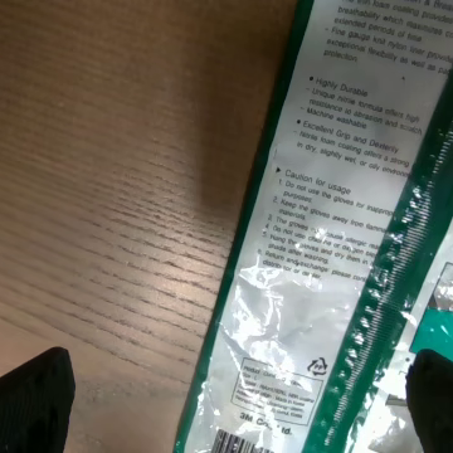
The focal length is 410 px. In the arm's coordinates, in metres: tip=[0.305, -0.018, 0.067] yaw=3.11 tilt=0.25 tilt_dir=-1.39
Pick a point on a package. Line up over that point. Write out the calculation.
Package: pixel (439, 196)
Spot straight below the gripper: (244, 277)
Error right in the picture ≈ 0.068 m
Error up in the picture ≈ 0.034 m
Picture right, in the arm's axes = (cos(yaw), sin(yaw)) = (cos(3.11), sin(3.11)) = (-1.000, 0.032)
Picture up, in the arm's axes = (-sin(yaw), cos(yaw)) = (-0.032, -1.000)
Move = error right · picture right + error up · picture up = 0.068 · (-1.000, 0.032) + 0.034 · (-0.032, -1.000) = (-0.069, -0.032) m
Goal = tip + move = (0.305, -0.018) + (-0.069, -0.032) = (0.236, -0.050) m
Distance to move = √((-0.069)² + (-0.032)²) = 0.076 m
Lined up before moving (within 0.02 m)? 0.076 ≥ 0.02, so no
